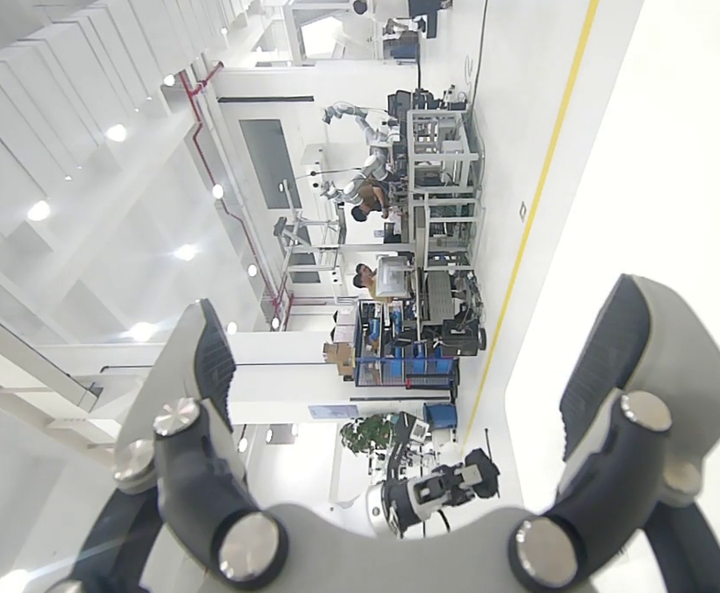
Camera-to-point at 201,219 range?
Approximately 6.19 metres.
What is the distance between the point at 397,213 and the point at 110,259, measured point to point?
Approximately 3.43 metres.
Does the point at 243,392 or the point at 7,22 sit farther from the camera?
The point at 243,392.
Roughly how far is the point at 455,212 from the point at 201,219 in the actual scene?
Approximately 3.94 metres.
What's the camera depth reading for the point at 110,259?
Approximately 4.87 metres.
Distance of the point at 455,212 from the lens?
Approximately 4.48 metres.
